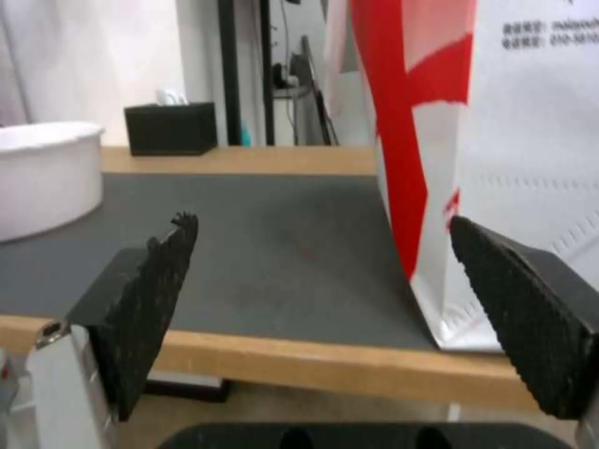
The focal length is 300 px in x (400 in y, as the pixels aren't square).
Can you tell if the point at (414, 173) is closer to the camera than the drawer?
can't see any drawer
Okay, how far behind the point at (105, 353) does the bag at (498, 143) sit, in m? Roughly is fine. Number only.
0.13
